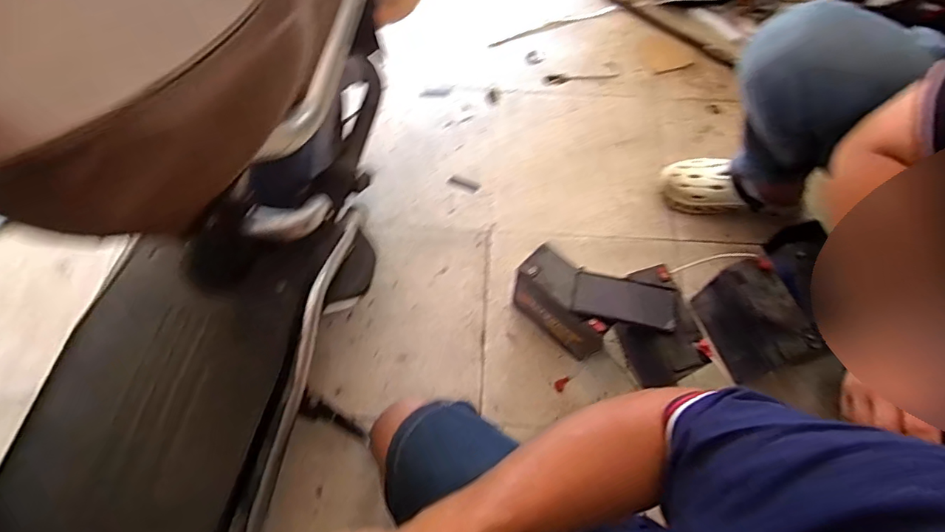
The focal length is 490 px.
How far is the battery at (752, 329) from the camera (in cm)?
88.0
